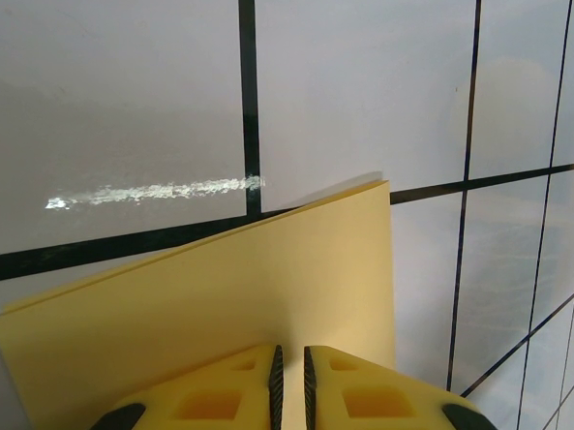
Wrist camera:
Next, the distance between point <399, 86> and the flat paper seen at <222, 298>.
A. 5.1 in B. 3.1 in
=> B
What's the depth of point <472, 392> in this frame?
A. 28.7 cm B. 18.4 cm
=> B
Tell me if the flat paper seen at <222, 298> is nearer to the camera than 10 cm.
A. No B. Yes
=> B
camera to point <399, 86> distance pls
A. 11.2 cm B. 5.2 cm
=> A
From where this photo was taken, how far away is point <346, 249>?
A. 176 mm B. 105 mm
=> B
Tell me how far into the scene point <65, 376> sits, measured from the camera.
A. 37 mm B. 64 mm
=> B
